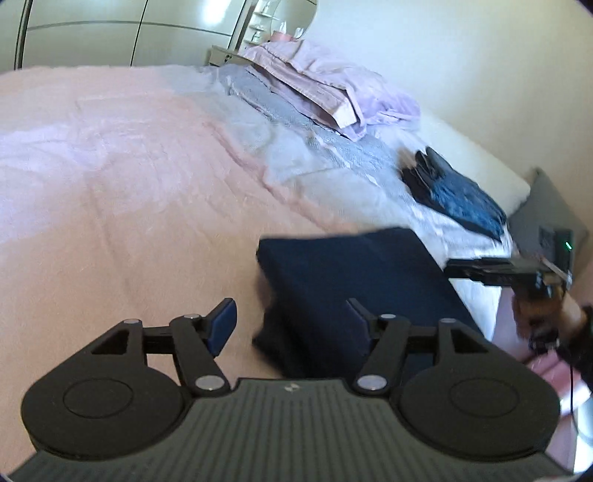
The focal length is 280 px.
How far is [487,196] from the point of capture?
0.719m

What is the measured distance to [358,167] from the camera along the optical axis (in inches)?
28.82

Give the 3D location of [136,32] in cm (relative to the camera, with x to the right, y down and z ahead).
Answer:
(-100.6, -135.1, 118.9)

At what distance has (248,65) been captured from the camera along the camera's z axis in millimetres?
1117

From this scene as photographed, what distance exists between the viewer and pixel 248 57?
110.6 cm

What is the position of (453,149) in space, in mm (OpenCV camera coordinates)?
(673, -392, 987)

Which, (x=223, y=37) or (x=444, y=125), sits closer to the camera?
(x=444, y=125)

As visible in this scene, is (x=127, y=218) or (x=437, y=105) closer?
(x=127, y=218)

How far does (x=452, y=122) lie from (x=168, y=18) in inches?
72.93

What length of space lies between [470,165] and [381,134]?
0.422 m

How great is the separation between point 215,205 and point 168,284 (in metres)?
0.163

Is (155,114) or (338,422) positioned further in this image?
(155,114)

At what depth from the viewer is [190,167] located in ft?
1.450

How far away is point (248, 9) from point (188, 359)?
2.328 metres

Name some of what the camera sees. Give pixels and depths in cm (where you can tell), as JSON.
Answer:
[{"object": "bed", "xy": [129, 185], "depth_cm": 34.8}, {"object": "navy garment", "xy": [355, 281]}]

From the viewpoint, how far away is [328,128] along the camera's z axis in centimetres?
88.0

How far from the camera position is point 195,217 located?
351 millimetres

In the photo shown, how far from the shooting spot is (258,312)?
27.2 centimetres
